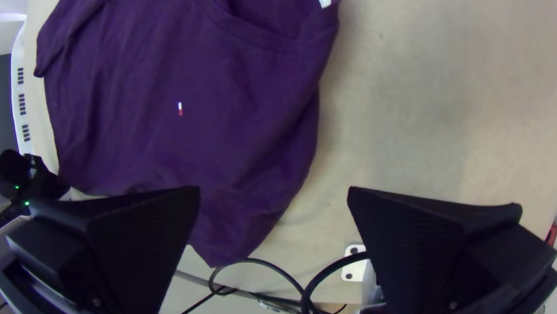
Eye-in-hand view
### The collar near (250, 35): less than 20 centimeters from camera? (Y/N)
Y

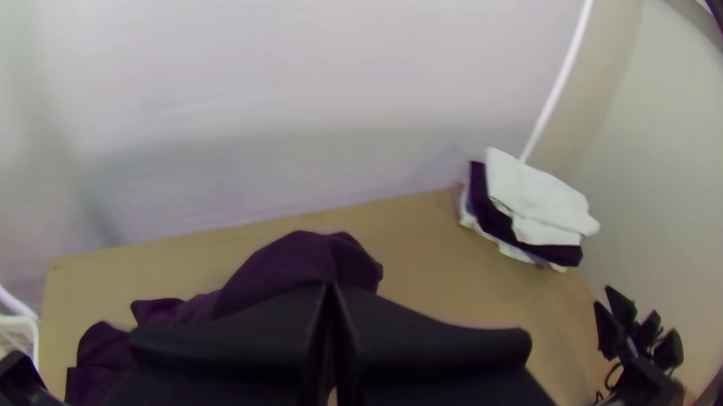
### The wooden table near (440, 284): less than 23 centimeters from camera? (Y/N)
N

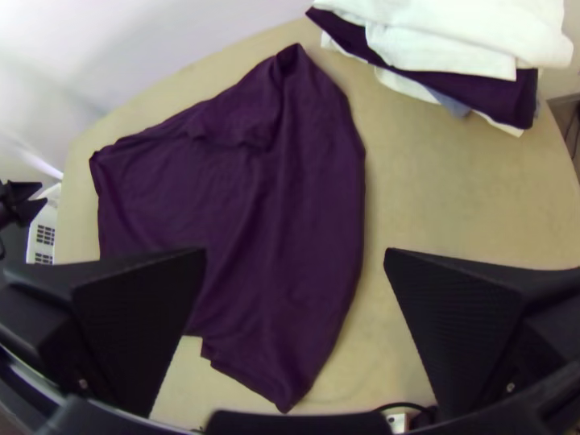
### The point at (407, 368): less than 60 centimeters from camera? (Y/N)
Y

